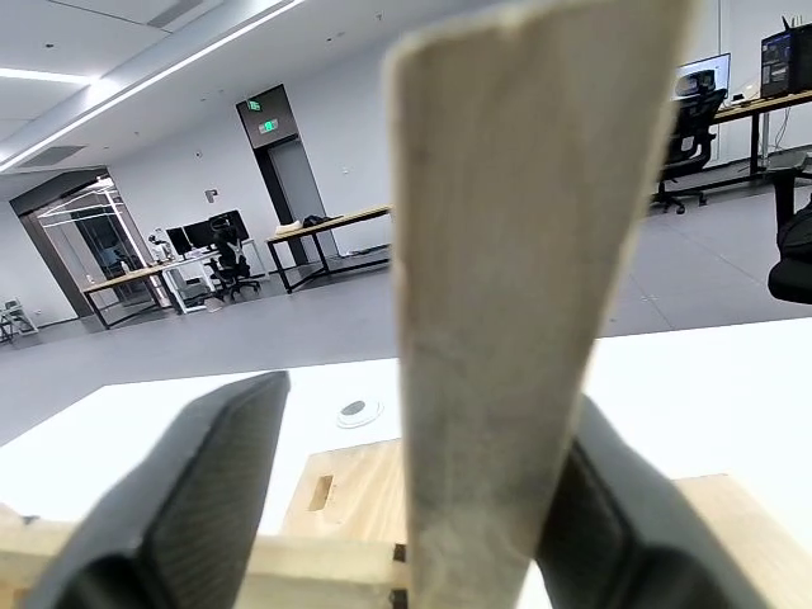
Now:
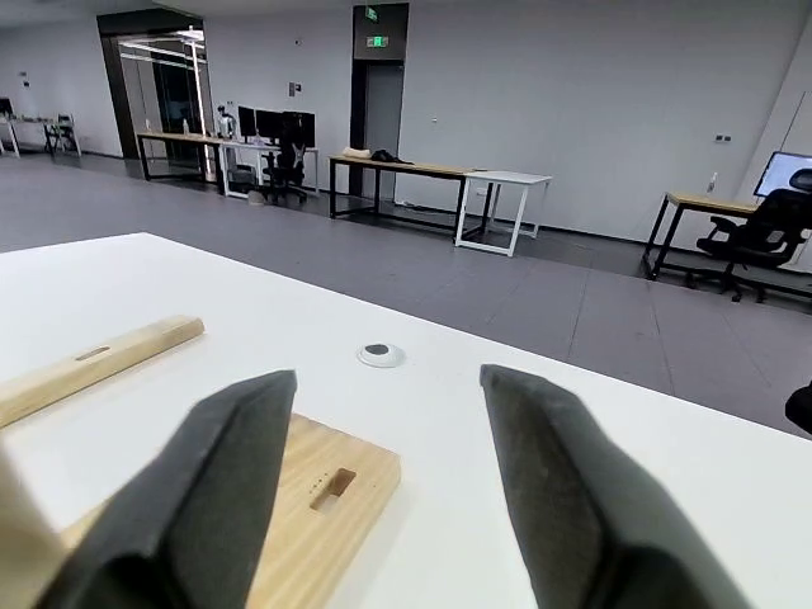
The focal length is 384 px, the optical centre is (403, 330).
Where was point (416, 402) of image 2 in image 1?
hidden
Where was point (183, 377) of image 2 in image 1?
hidden
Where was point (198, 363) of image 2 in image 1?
hidden
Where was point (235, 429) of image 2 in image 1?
on the gripper
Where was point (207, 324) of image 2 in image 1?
hidden
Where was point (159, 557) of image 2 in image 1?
on the gripper
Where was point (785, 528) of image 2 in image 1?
out of view
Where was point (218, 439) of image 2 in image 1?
on the gripper
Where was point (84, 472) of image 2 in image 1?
out of view
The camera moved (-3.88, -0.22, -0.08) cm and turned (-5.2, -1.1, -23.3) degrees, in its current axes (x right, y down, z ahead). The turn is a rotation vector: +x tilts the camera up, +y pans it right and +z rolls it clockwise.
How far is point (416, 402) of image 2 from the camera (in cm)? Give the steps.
In image 1: hidden, so can't triangulate
Depth by eye ~ 34.7 cm
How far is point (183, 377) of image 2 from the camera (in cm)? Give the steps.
In image 1: hidden, so can't triangulate
Depth by eye ~ 35.8 cm
